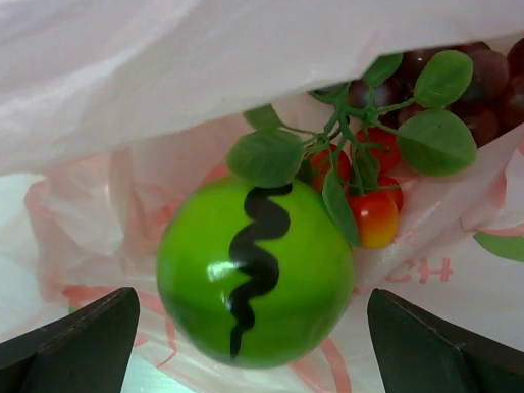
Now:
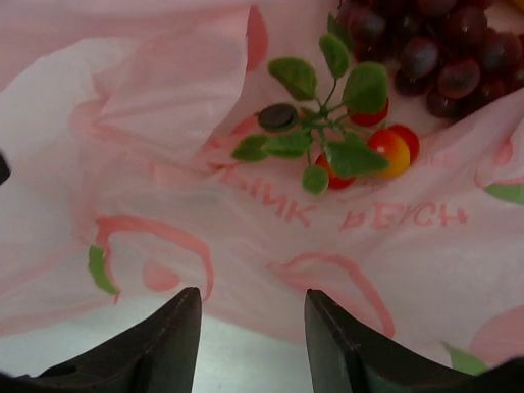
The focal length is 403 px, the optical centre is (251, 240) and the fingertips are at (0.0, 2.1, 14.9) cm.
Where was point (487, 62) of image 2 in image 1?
[464, 94]
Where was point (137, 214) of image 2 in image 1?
[100, 283]
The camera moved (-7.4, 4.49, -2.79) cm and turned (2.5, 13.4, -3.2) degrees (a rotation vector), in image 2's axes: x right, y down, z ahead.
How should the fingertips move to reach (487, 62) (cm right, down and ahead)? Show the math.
In image 1: (464, 94)
Lens distortion: small
Without the rotation = (464, 94) rotated by (-2.5, -13.4, 3.2) degrees = (359, 134)
Disparity in x = 359 - 487 = -128 px
Pixels from centre = 359 - 251 = 108 px
Depth = (focal length * move right - pixels from centre * move ahead) / disparity = (403 * (-7.4) - 108 * (-2.79)) / (-128) = (-2982.2 - (-301.32)) / (-128) = -2680.88 / (-128) = 20.9 cm
Right of the camera ≈ 12.5 cm
Down from the camera ≈ -9.3 cm
Offset = (right, down, depth) - fingertips = (12.5, -9.3, 20.9) - (0.0, 2.1, 14.9) = (12.5, -11.4, 6.0) cm
Is that point where the fingertips would close? no
